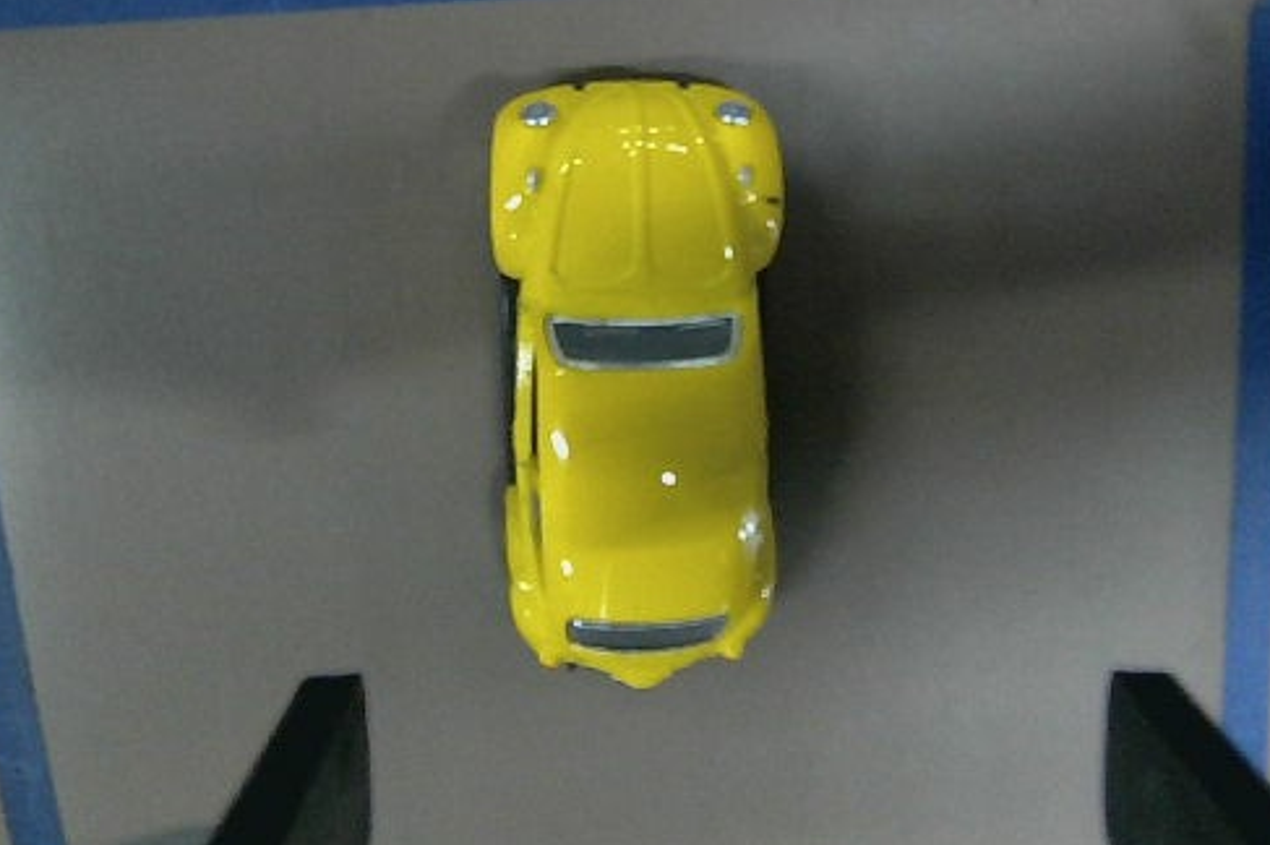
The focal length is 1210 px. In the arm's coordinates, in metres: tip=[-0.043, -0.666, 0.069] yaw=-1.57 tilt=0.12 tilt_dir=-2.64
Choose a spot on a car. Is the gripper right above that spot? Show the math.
Car: at (637, 191)
Spot straight below the gripper: (710, 557)
Error right in the image: about -0.011 m
Error up in the image: about 0.060 m
Image right, in the arm's axes = (cos(yaw), sin(yaw)) = (cos(-1.57), sin(-1.57)) = (0.001, -1.000)
Image up, in the arm's axes = (-sin(yaw), cos(yaw)) = (1.000, 0.001)
Move = error right * image right + error up * image up = -0.011 * (0.001, -1.000) + 0.060 * (1.000, 0.001) = (0.060, 0.011) m
Target = tip + move = (-0.043, -0.666) + (0.060, 0.011) = (0.017, -0.655) m
Distance to move = sqrt(0.060^2 + 0.011^2) = 0.061 m
Lined up (within 0.02 m)? 0.061 >= 0.02, so no
